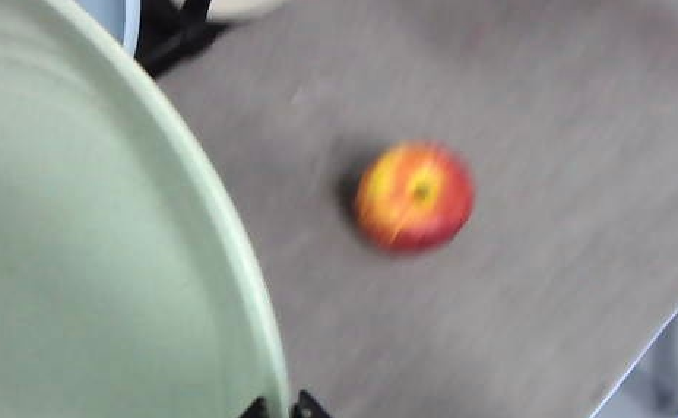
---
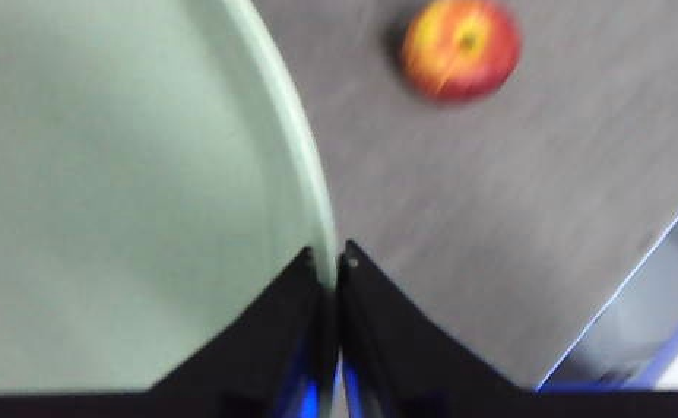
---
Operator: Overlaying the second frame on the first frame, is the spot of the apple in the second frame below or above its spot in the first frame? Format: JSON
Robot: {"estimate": "above"}
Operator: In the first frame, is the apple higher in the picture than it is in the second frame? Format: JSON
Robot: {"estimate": "no"}
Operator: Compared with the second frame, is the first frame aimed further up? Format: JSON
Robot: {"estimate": "yes"}
